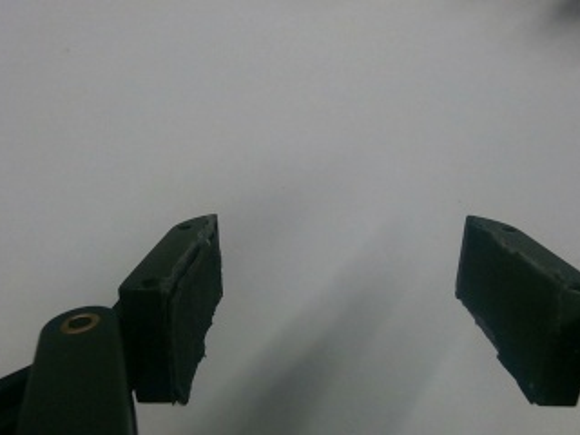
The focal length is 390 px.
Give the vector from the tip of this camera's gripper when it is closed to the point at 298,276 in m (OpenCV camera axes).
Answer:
(-0.011, 0.016, 0.043)

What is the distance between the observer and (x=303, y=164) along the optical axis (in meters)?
0.187

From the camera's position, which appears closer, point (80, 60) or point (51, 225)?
point (51, 225)

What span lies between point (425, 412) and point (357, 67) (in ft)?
0.597

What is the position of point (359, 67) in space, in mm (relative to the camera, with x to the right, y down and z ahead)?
(41, -88, 229)

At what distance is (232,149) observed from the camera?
188mm

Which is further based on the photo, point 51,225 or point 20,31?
point 20,31

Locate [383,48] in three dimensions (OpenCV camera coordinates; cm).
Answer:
(5.8, -10.5, 24.1)

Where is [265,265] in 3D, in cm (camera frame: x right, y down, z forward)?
(-1.0, 1.9, 15.8)

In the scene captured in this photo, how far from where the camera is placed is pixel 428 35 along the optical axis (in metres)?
0.254

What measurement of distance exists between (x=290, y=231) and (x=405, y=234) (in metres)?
0.050

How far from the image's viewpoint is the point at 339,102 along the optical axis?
21.2 centimetres

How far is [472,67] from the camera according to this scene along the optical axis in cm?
24.1

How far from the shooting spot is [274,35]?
0.777 ft

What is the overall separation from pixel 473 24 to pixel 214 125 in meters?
0.201

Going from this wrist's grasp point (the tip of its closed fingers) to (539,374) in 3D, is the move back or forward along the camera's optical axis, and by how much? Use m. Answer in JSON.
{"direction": "back", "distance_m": 0.042}

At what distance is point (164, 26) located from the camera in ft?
0.758

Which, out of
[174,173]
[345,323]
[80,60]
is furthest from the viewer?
[80,60]

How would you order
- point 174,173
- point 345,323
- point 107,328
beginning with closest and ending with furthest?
1. point 107,328
2. point 345,323
3. point 174,173

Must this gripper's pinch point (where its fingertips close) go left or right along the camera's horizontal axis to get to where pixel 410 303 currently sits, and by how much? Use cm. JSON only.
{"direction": "right", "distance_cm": 3.4}

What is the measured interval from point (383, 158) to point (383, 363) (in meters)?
0.098

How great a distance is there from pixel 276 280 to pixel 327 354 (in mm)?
34

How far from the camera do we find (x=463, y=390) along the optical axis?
5.46 inches

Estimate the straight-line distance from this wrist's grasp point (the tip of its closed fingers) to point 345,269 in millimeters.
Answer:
49

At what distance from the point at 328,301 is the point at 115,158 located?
0.113m

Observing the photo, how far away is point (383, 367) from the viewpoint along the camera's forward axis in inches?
5.53
